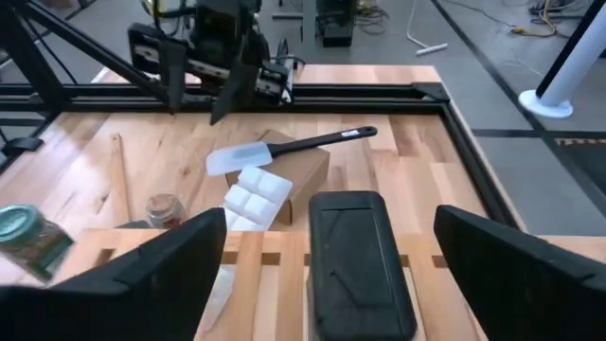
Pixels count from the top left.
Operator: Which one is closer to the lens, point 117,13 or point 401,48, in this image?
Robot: point 401,48
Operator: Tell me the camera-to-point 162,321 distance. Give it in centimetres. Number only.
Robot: 7.0
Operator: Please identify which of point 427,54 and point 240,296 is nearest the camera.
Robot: point 240,296
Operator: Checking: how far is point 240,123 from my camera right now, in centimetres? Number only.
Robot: 56.3
